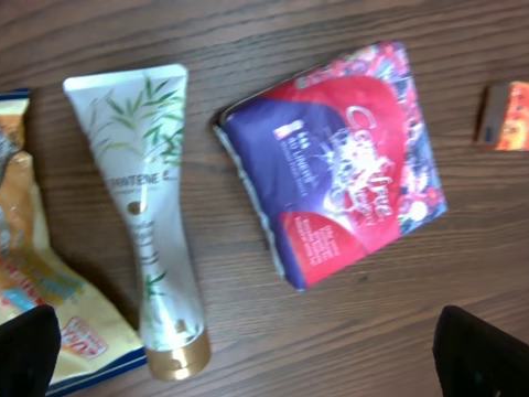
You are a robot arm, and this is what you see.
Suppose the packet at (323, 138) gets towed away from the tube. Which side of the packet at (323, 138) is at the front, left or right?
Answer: Right
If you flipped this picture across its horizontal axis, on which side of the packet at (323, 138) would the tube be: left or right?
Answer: Left
